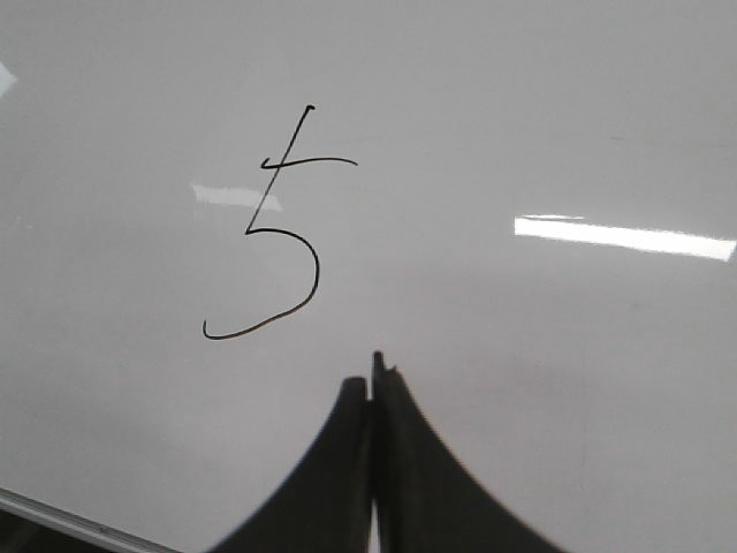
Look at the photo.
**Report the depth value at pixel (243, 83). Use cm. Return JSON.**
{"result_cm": 43.9}

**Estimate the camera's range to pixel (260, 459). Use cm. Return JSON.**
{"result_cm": 42.5}

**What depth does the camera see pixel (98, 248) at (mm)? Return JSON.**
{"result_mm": 481}

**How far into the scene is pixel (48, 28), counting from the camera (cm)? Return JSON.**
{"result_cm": 49.7}

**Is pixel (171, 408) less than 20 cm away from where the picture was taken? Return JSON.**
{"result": false}

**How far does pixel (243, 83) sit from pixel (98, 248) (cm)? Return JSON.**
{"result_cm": 18.6}

